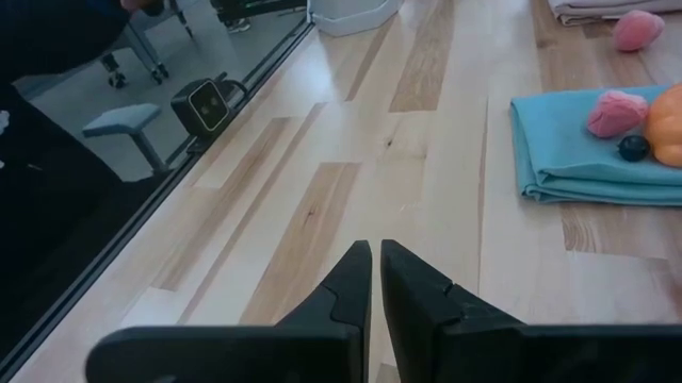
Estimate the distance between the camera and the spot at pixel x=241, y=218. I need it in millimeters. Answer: 278mm
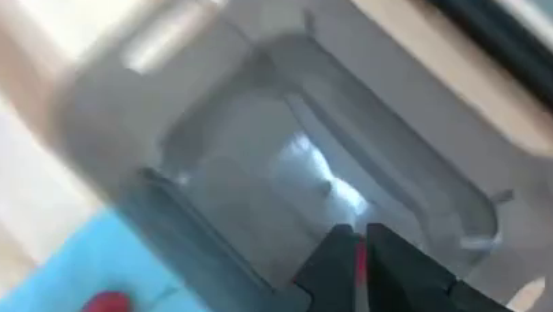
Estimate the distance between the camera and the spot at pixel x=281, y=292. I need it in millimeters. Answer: 71mm
